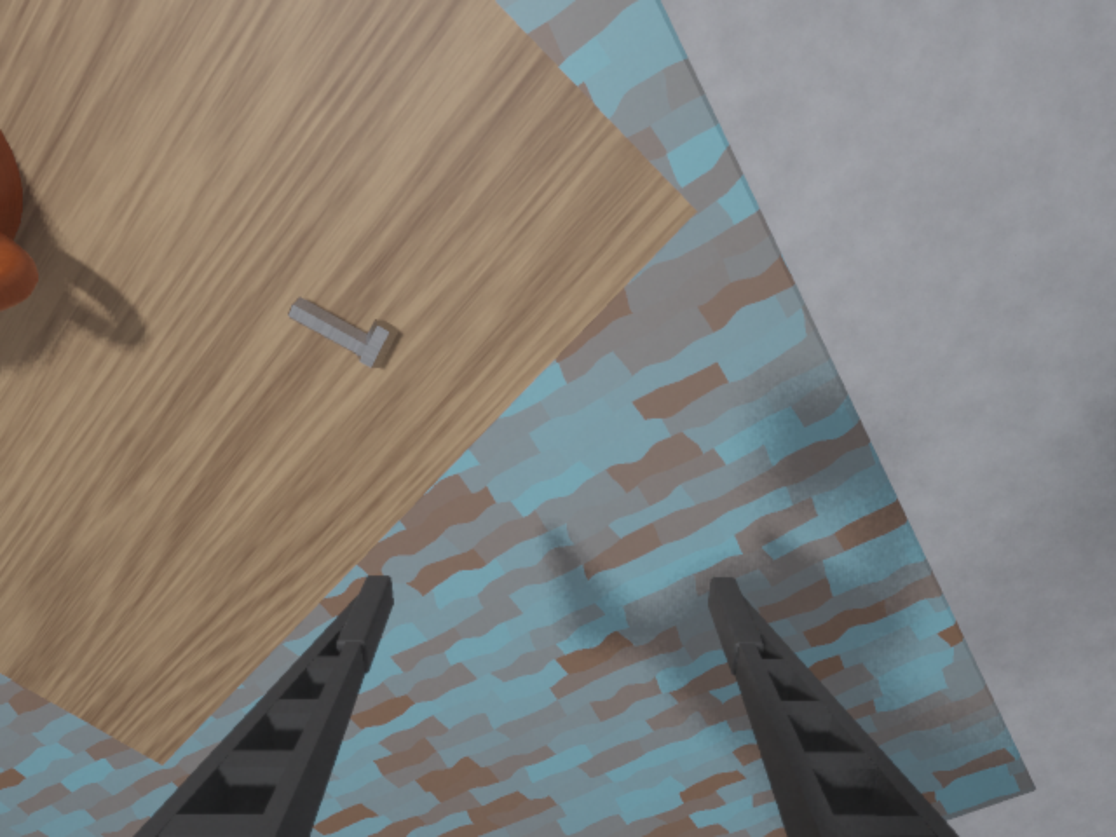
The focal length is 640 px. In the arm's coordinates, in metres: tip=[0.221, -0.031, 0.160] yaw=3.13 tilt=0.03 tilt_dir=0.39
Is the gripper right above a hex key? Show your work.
Hex key: pixel (346, 333)
Going straight down, the gripper lands at: (561, 412)
Error right in the image ≈ -0.082 m
Error up in the image ≈ 0.034 m
Image right, in the arm's axes = (cos(yaw), sin(yaw)) = (cos(3.13), sin(3.13)) = (-1.000, 0.012)
Image up, in the arm's axes = (-sin(yaw), cos(yaw)) = (-0.012, -1.000)
Move = error right × image right + error up × image up = -0.082 × (-1.000, 0.012) + 0.034 × (-0.012, -1.000) = (0.082, -0.035) m
New position = tip + move = (0.221, -0.031) + (0.082, -0.035) = (0.303, -0.066) m
Length of the move = √(0.082² + (-0.035)²) = 0.089 m
Lined up (within 0.02 m)? 0.089 ≥ 0.02, so no
